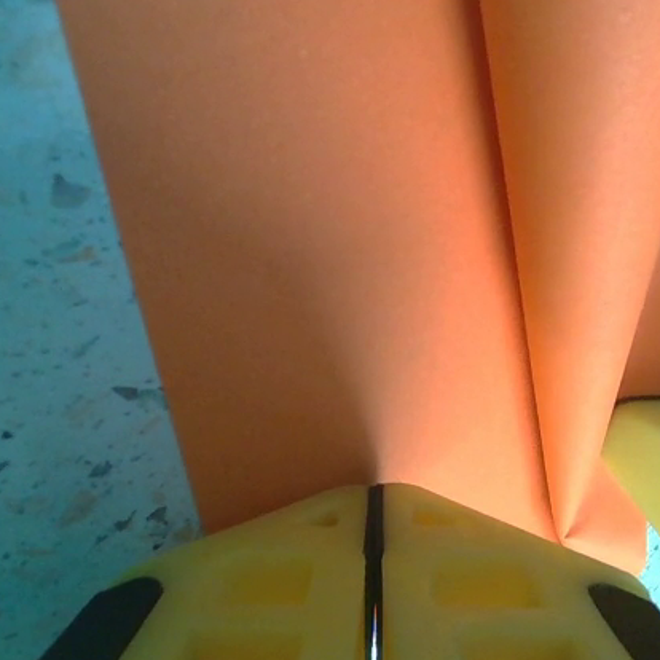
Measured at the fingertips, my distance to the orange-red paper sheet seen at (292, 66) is 65 millimetres.
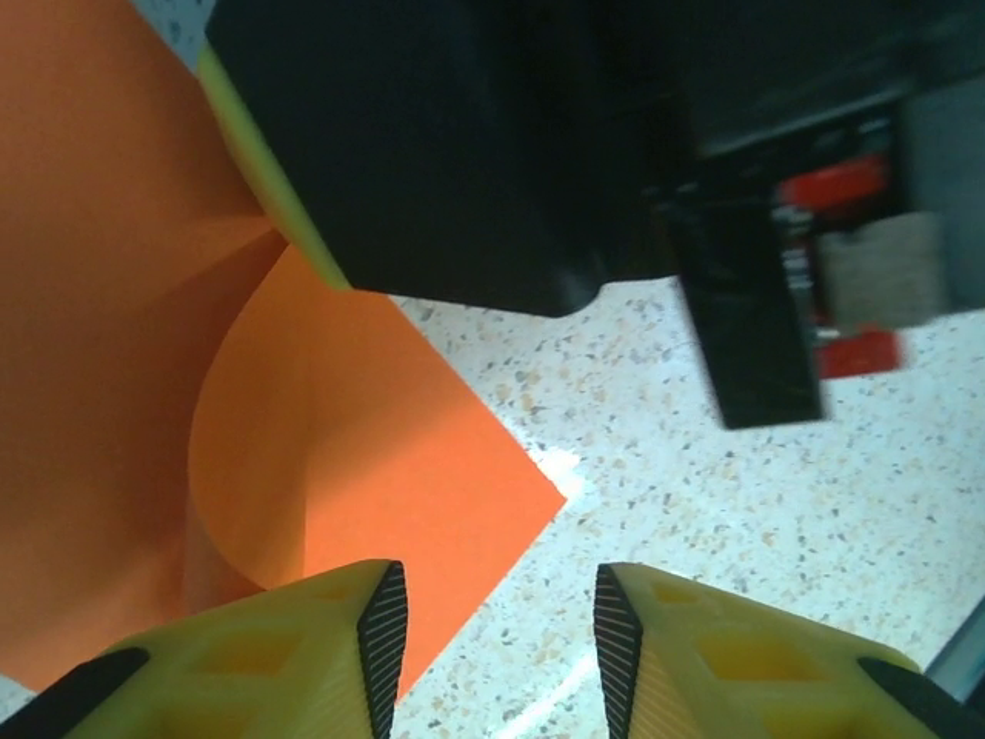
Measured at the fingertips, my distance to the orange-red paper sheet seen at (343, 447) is 50 millimetres.
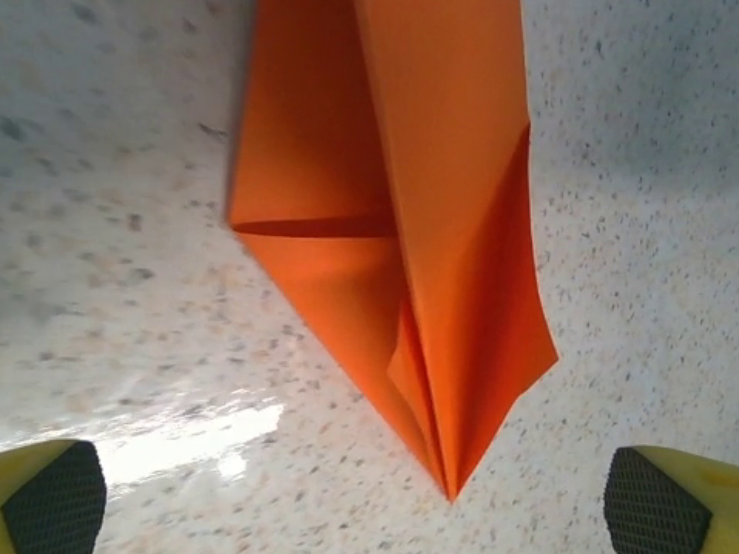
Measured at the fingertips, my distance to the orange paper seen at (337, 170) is 82 millimetres.
